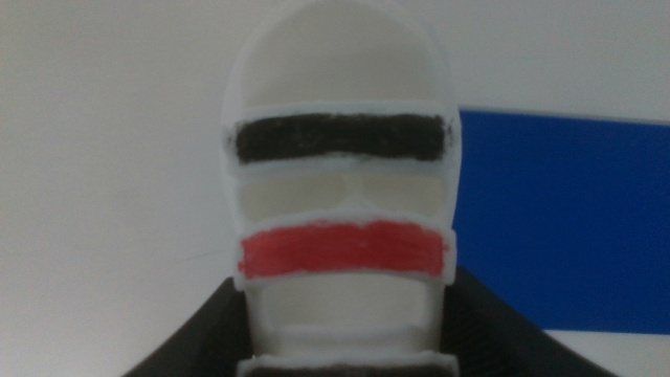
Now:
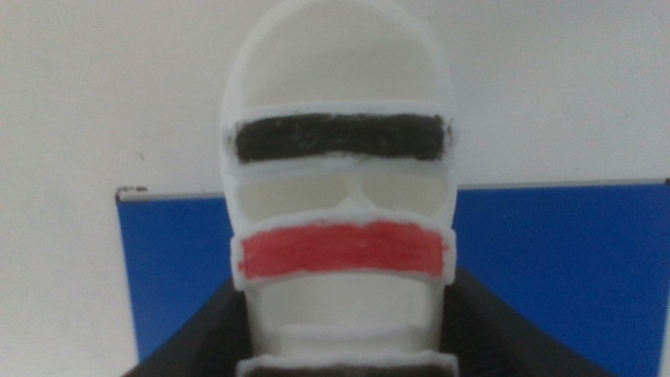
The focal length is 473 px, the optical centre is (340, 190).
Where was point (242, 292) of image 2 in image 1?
on the gripper
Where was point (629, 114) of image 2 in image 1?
out of view
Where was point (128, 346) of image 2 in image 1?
hidden
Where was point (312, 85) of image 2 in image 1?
moved
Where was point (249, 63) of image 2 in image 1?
moved
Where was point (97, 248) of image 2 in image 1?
hidden
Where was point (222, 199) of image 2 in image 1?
hidden
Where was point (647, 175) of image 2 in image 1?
out of view
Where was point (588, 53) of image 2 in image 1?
out of view
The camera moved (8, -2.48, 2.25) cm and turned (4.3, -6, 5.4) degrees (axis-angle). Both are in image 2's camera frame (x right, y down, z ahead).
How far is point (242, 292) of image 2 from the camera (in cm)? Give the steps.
In image 1: it moves with the camera, so can't triangulate
Depth by eye: about 10.5 cm
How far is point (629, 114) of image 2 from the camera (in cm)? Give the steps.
In image 1: out of view, so can't triangulate
Depth by eye: about 15.3 cm
